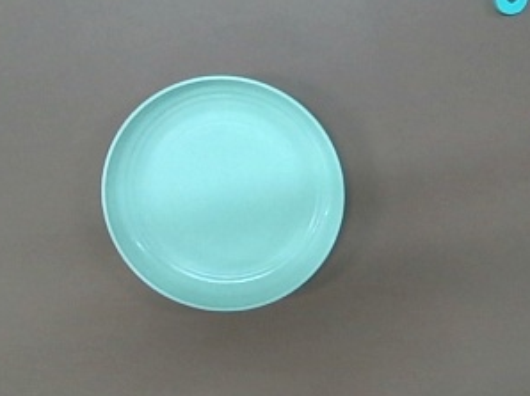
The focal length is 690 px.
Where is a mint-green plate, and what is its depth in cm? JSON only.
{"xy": [223, 178], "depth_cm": 58.0}
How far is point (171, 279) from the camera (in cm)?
59.0
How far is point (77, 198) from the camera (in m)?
0.593
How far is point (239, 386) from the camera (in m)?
0.624
